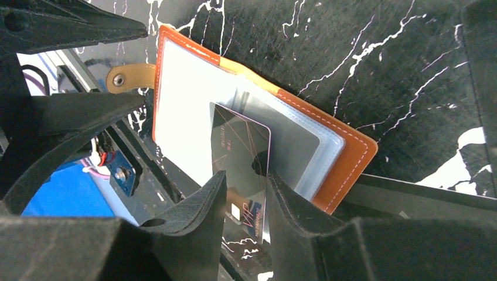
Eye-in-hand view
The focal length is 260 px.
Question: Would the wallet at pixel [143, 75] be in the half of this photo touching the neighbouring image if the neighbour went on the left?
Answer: yes

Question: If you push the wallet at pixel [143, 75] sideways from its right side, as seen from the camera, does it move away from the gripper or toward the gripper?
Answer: away from the gripper

